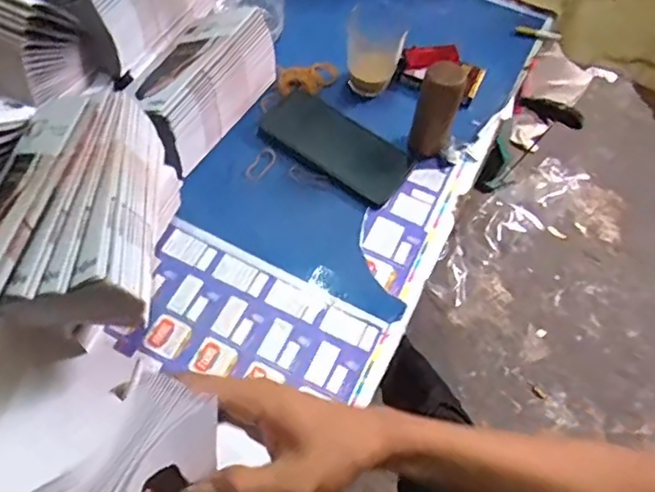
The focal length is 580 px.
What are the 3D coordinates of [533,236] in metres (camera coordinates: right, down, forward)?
(0.531, -0.024, 1.518)

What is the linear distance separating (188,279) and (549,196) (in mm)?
1306

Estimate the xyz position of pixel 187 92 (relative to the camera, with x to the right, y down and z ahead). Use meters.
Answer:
(-0.137, -0.149, 0.557)

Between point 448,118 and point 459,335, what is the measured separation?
89.7 centimetres

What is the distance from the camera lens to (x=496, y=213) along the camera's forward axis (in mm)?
1556

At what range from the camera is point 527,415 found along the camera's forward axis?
1.350m

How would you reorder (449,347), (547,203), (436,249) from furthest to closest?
1. (547,203)
2. (449,347)
3. (436,249)

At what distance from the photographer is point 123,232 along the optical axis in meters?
0.430

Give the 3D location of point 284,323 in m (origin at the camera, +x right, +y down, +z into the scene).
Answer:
(-0.041, 0.073, 0.539)

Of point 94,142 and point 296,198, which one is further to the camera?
point 296,198

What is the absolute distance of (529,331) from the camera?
142.6cm

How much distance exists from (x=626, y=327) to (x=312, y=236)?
3.810ft

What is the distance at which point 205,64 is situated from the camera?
22.45 inches

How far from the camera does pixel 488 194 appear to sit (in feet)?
5.246

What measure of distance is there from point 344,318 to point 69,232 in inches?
10.11

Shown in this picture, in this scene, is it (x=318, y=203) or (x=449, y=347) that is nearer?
(x=318, y=203)

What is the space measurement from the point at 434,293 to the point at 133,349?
1.031m

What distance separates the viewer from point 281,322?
53.9 centimetres

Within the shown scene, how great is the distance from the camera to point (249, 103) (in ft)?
2.144

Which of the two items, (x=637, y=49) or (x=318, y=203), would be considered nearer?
(x=318, y=203)

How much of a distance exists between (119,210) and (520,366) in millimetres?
1174

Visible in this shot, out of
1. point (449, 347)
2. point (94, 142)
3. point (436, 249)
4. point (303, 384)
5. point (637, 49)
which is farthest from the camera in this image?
point (449, 347)

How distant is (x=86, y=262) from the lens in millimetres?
401
